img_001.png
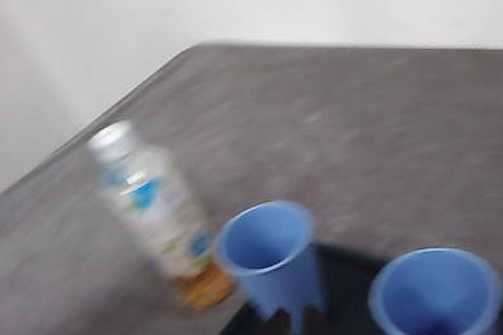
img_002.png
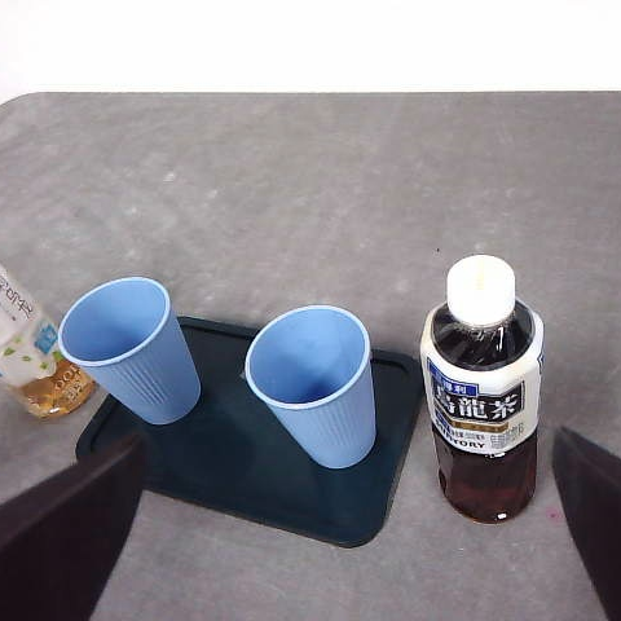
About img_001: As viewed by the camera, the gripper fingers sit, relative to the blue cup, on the left.
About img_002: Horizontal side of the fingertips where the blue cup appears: left
